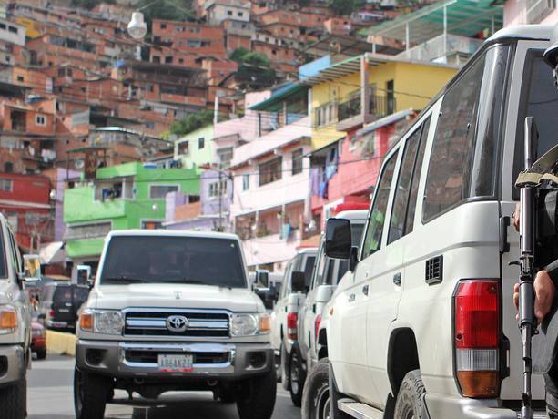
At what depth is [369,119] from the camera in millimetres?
45088

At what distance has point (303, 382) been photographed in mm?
13424

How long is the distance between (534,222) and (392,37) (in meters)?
52.2

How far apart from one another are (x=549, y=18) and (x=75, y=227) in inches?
2206

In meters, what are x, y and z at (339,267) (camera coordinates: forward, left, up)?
(11.78, -0.73, -0.69)

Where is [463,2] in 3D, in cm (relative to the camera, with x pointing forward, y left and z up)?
(4370, -825, 925)

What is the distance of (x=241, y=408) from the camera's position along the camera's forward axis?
1066 centimetres

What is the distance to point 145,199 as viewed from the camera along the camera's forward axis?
74439 millimetres

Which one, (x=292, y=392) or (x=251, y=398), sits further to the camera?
(x=292, y=392)

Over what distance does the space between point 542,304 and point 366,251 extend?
3380 millimetres

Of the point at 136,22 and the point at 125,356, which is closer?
the point at 125,356

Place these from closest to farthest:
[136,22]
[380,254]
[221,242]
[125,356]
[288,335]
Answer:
[380,254] → [125,356] → [221,242] → [288,335] → [136,22]

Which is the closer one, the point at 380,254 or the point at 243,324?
the point at 380,254

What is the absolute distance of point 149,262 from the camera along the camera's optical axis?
1128 cm

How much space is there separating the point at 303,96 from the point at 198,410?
4350 cm

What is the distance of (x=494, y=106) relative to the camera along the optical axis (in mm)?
4149

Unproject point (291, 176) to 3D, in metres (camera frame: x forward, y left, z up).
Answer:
(53.83, -0.70, 1.82)

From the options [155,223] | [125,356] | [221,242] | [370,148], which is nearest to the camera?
[125,356]

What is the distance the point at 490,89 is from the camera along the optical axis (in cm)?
419

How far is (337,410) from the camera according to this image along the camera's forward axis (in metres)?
6.67

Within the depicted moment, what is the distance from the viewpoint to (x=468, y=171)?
166 inches

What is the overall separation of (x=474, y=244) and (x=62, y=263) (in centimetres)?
7015

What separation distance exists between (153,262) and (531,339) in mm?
8367
